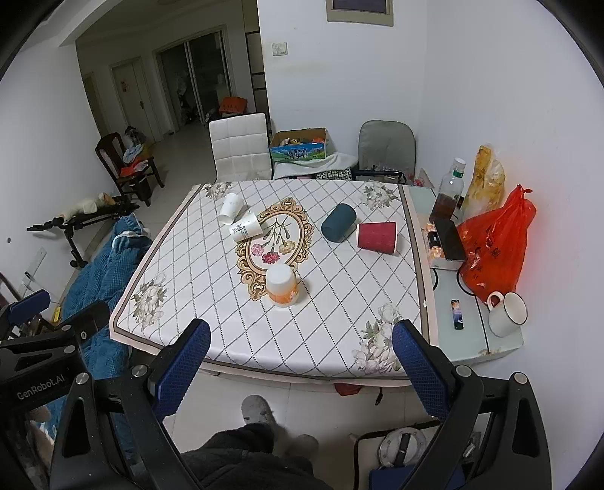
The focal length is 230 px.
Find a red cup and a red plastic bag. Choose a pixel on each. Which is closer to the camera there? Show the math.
Red cup: at (377, 236), depth ≈ 65.8 cm
Red plastic bag: at (495, 245), depth ≈ 48.8 cm
Comparison: 48.8 < 65.8
Closer to the camera: red plastic bag
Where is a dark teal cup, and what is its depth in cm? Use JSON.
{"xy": [339, 221], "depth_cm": 71.3}
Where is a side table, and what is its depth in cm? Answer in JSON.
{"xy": [472, 339], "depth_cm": 48.6}
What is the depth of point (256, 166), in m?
1.351
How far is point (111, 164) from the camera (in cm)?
189.5
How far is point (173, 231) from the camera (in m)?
0.803
